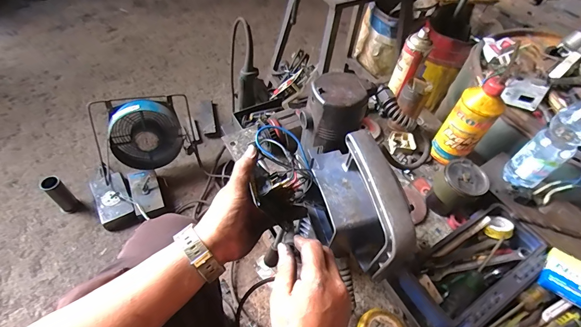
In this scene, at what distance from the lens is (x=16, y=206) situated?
0.934m

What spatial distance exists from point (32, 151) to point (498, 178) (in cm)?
132.9

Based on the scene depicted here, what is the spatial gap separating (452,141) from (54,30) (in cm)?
160.6

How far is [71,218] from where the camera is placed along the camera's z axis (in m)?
0.954

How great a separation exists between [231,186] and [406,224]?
7.95 inches

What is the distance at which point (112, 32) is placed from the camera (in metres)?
1.439

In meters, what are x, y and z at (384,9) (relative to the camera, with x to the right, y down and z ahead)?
(0.351, -0.574, 1.181)

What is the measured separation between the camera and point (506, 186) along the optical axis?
663mm

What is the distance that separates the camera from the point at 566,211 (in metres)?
0.634

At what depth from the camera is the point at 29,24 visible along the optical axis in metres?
1.353

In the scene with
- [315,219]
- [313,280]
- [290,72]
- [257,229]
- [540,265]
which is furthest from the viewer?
[290,72]

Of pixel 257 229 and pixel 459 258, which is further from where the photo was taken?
pixel 459 258

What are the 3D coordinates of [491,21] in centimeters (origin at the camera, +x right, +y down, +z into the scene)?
(70.7, -50.0, 111.5)

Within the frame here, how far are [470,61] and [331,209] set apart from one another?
712 mm

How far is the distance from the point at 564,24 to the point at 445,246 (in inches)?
41.92

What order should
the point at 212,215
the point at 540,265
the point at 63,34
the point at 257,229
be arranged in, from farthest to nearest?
the point at 63,34, the point at 540,265, the point at 257,229, the point at 212,215

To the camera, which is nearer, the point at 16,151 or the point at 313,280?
the point at 313,280

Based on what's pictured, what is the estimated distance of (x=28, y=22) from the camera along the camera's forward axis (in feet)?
4.425

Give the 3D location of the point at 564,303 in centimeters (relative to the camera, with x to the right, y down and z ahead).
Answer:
(46.5, 23.7, 53.7)

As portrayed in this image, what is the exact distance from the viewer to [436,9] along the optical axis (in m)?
1.133

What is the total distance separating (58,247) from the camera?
3.083ft

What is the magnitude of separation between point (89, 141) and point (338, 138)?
3.290 feet

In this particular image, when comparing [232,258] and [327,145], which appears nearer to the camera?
[232,258]
